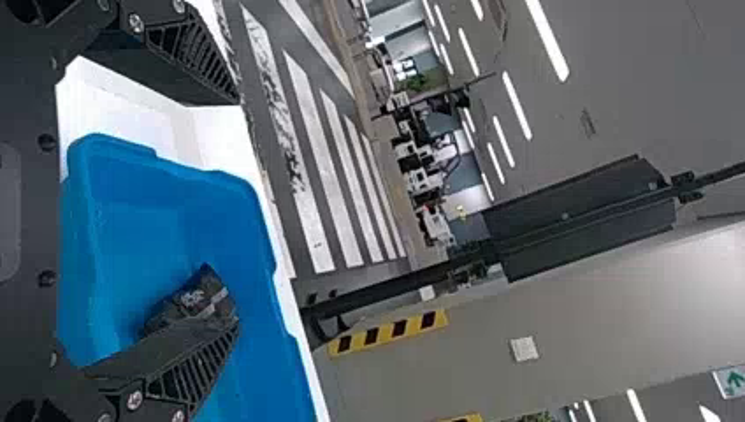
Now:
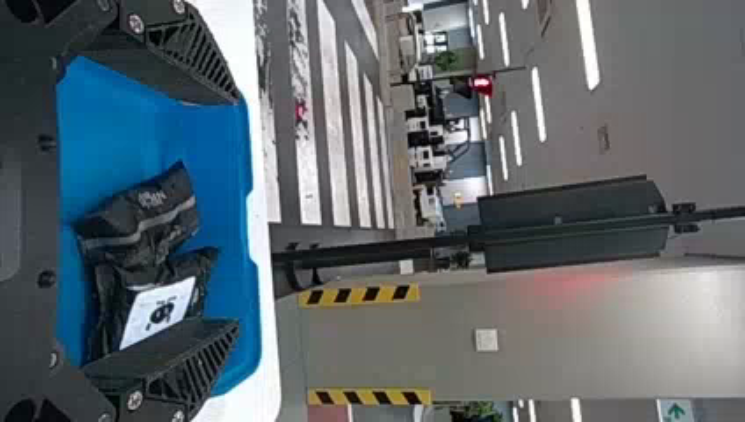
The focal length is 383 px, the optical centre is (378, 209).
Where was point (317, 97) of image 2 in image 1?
[305, 148]
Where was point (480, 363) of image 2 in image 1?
[523, 373]
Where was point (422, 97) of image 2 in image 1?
[404, 123]
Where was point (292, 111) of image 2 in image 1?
[284, 168]
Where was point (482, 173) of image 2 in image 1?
[478, 181]
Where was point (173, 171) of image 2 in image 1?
[202, 274]
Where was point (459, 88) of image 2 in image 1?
[437, 107]
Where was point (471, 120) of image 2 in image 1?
[456, 133]
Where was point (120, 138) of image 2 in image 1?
[152, 251]
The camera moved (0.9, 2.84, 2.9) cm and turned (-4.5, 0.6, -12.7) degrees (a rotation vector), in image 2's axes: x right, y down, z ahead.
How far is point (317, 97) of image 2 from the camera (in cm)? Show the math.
Match in image 1: (305, 148)
Lens distortion: small
Corrected for the turn = (305, 148) rotated by (4.5, -0.6, 12.7) degrees = (318, 101)
Parallax in y = 101 - 97 = 4 px, too small to triangulate
Depth ~ 331.4 cm
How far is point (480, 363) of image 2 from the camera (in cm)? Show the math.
Match in image 1: (523, 373)
Lens distortion: small
Corrected for the turn = (523, 373) rotated by (4.5, -0.6, 12.7) degrees = (479, 364)
Parallax in x = 479 - 480 = -1 px, too small to triangulate
Depth ~ 225.4 cm
